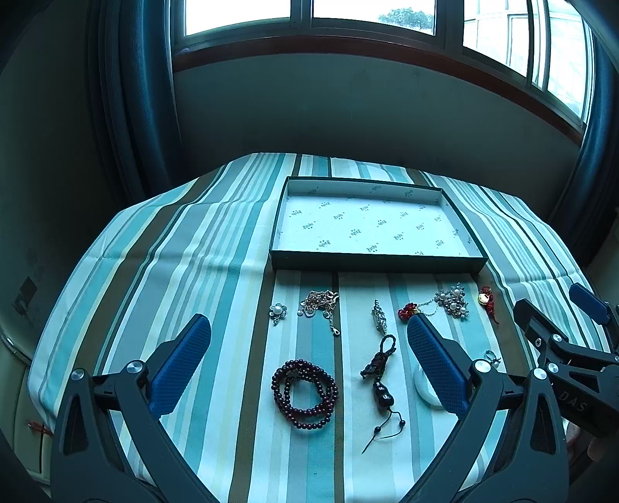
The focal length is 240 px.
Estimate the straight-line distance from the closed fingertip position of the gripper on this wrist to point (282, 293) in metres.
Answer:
0.171

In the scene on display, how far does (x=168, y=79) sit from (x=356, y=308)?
0.960 meters

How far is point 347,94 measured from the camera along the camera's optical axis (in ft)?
2.291

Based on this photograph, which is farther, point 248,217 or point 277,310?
point 248,217

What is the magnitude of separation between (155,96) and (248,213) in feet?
2.106

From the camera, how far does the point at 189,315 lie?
265mm

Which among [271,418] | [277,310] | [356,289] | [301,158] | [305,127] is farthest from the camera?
[305,127]

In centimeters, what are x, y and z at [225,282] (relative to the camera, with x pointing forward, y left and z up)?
(30.6, 11.4, -4.2)

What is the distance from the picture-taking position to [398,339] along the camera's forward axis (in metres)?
0.249

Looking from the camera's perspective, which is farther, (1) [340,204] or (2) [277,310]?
(1) [340,204]

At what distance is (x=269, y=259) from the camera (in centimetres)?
33.7

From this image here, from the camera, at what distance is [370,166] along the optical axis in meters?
0.602

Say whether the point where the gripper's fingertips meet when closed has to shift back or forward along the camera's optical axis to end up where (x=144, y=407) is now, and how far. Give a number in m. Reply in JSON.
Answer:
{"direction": "back", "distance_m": 0.085}

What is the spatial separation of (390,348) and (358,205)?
11.26 inches

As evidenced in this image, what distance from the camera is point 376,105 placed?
0.710 metres

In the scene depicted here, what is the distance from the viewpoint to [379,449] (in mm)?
159

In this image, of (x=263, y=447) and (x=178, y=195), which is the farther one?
(x=178, y=195)

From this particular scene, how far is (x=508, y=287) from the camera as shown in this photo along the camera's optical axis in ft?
0.962

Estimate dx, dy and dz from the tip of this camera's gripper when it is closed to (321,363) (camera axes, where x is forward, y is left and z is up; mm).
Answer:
(100, -13, -84)

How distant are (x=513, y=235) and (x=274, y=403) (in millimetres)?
572

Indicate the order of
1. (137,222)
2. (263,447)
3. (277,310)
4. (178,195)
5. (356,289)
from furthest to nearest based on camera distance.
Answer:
1. (178,195)
2. (137,222)
3. (356,289)
4. (277,310)
5. (263,447)

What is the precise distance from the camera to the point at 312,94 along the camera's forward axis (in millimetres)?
709

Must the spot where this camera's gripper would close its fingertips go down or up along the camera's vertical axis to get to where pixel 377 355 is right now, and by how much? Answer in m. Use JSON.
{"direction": "down", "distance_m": 0.073}

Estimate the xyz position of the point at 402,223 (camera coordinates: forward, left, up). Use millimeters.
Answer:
(406, -168, 50)

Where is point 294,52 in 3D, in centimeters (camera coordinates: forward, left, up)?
(60.0, 5.3, 67.8)

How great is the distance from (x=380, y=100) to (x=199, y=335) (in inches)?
34.69

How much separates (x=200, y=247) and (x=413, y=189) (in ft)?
1.382
